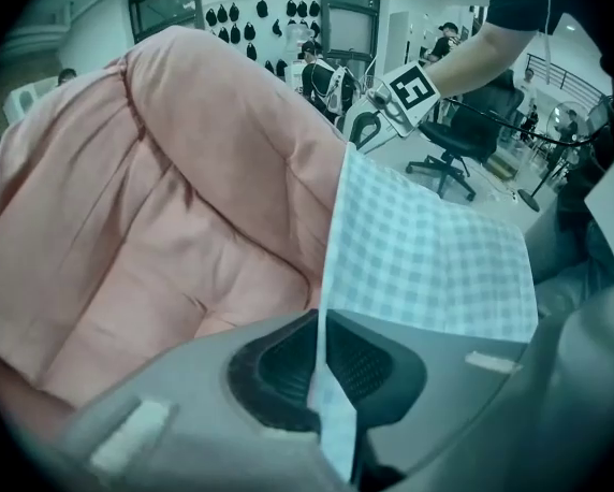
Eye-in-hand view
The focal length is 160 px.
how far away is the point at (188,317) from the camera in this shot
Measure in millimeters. Approximately 190 mm.
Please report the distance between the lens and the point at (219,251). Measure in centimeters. I'd say 20.7 cm.
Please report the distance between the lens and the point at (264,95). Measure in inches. Estimated at 5.5 in.
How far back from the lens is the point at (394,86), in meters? I'd say 0.155 m.
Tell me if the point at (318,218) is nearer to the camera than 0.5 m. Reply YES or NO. YES
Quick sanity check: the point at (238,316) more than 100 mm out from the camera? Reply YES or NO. YES
